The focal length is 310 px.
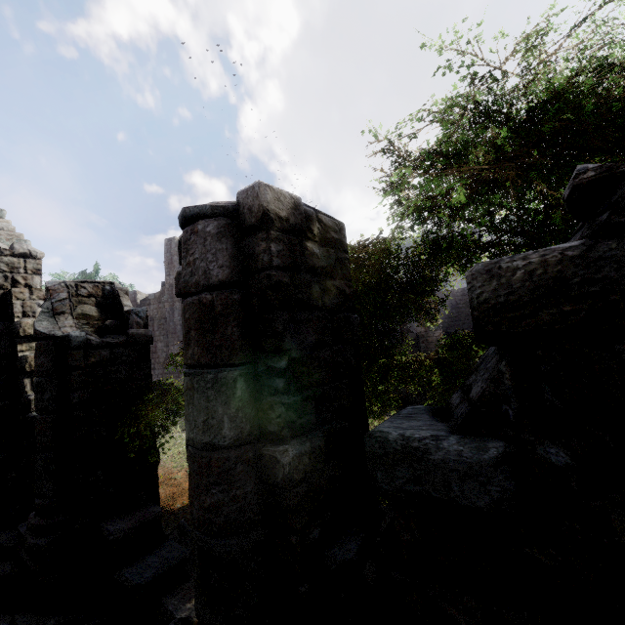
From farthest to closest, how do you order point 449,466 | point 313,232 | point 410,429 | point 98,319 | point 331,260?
point 98,319 → point 331,260 → point 313,232 → point 410,429 → point 449,466

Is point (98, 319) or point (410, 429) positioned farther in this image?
point (98, 319)

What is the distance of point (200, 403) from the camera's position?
7.95 ft

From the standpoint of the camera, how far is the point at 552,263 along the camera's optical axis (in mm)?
1582

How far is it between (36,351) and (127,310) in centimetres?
156

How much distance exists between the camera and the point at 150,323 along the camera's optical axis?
1089 inches

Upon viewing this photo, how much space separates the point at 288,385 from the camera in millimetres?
2406

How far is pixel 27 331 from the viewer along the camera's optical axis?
823 cm

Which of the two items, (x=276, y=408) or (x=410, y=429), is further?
(x=276, y=408)

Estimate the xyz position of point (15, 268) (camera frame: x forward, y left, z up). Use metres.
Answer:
(8.99, 8.56, 1.28)

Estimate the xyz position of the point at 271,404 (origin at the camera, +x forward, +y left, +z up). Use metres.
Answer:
(2.42, 0.31, -0.72)

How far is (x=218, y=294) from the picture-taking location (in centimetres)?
249

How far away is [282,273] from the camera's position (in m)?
2.53

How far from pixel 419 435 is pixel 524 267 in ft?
3.75

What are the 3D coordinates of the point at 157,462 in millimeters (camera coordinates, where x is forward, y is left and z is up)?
(5984, 2964, -2871)

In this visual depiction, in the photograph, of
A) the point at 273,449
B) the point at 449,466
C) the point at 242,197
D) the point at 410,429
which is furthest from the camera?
the point at 242,197

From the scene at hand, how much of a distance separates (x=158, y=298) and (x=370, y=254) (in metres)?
26.5

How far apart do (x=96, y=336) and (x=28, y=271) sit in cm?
602

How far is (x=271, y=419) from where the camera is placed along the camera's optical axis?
7.95 feet

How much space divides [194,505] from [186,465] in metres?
11.5

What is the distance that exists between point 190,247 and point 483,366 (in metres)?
2.38

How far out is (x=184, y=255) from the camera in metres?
2.63

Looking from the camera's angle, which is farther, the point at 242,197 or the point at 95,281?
the point at 95,281
